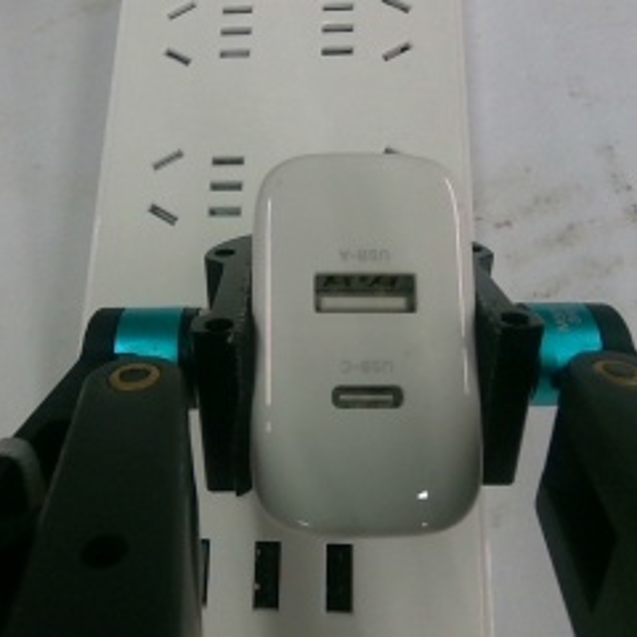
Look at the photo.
Query: Tapping the power strip on its left side as the camera sees it: will that move the power strip away from the white charger?
Result: no
Query: If the white charger slid into the power strip, which way would the power strip get knocked from the camera's view, right or left?
Result: left
